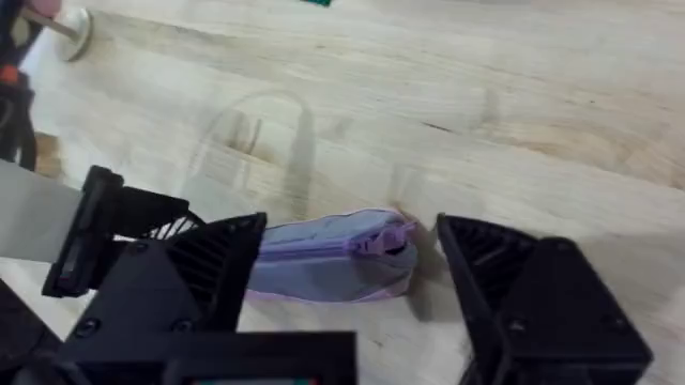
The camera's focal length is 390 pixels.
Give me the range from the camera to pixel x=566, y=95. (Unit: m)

0.33 m

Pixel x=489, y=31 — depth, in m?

0.36 m

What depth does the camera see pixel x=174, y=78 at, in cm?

56 cm

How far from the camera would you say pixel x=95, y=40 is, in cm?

68 cm

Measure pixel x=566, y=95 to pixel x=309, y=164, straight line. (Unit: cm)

25 cm

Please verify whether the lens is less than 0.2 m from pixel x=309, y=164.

no

